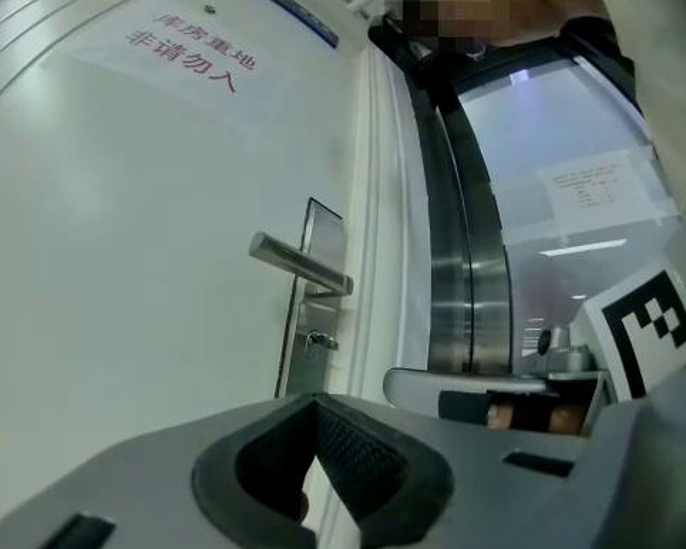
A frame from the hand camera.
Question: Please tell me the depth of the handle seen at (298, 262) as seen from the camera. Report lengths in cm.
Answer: 19.9 cm, roughly.

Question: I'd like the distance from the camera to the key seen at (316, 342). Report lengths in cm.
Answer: The depth is 26.8 cm.

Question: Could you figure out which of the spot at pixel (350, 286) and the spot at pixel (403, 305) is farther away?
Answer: The spot at pixel (403, 305) is farther.

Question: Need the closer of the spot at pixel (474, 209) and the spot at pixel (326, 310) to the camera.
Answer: The spot at pixel (326, 310) sits closer.

